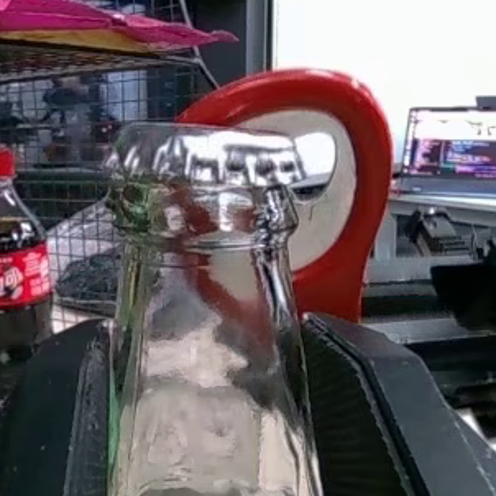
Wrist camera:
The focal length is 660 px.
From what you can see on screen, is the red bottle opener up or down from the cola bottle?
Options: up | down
up
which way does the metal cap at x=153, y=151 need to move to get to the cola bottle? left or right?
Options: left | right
left
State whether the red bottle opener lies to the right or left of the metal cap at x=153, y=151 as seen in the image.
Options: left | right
right
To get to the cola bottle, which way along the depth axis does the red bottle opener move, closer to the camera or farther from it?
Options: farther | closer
farther
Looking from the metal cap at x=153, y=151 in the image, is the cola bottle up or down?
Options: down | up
down
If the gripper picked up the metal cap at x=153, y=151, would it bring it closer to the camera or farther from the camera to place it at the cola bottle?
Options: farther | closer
farther
